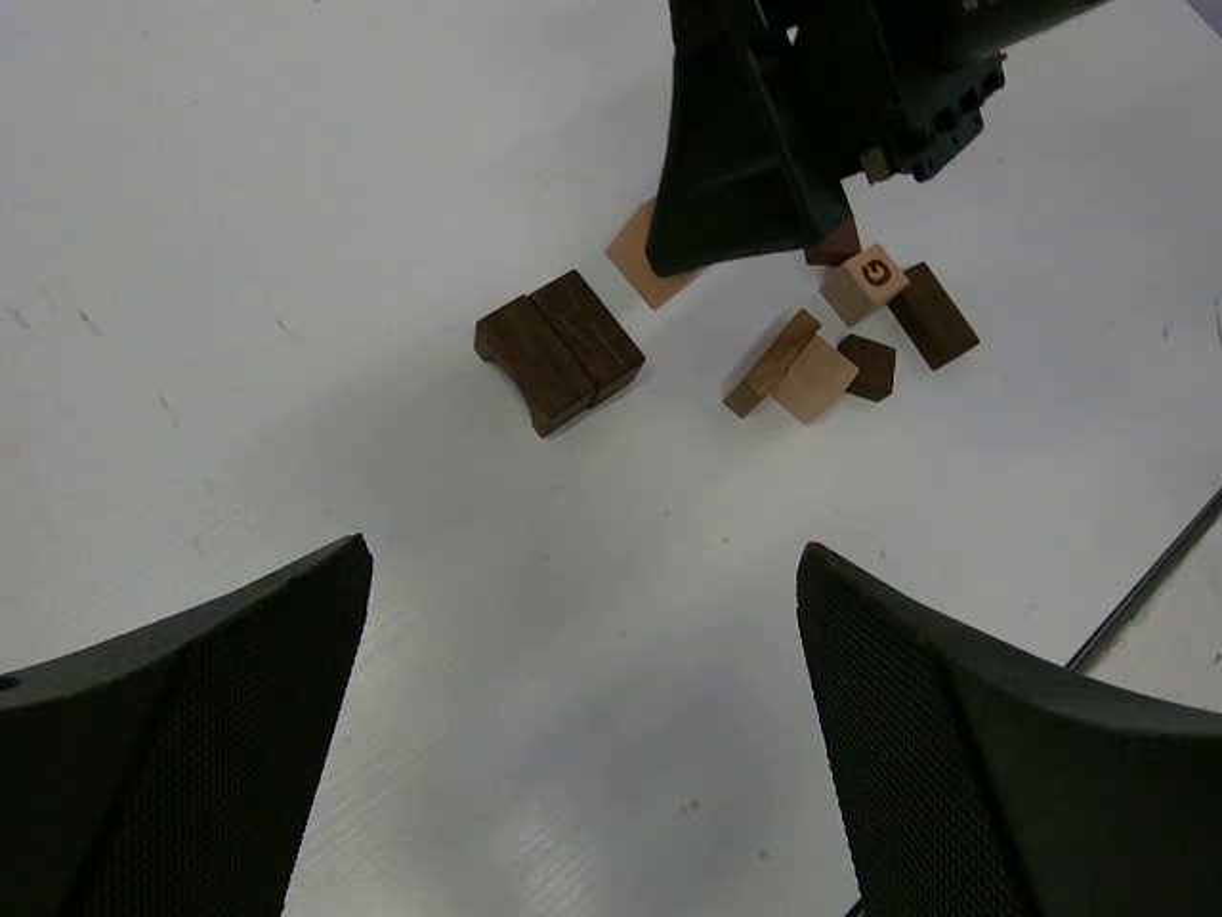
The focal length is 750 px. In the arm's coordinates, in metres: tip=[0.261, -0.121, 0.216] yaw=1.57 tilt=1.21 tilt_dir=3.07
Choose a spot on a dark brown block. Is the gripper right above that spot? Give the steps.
Dark brown block: pixel (930, 319)
Where the gripper would land: (509, 644)
Gap right in the picture: about 0.233 m
Gap up in the picture: about 0.189 m
Picture right, in the arm's axes = (cos(yaw), sin(yaw)) = (cos(1.57), sin(1.57)) = (0.001, 1.000)
Picture up, in the arm's axes = (-sin(yaw), cos(yaw)) = (-1.000, 0.001)
Move = gap right * picture right + gap up * picture up = 0.233 * (0.001, 1.000) + 0.189 * (-1.000, 0.001) = (-0.189, 0.233) m
Target = tip + move = (0.261, -0.121) + (-0.189, 0.233) = (0.072, 0.112) m
Distance to move = sqrt((-0.189)^2 + 0.233^2) = 0.300 m
Lined up (within 0.02 m)? 0.300 >= 0.02, so no
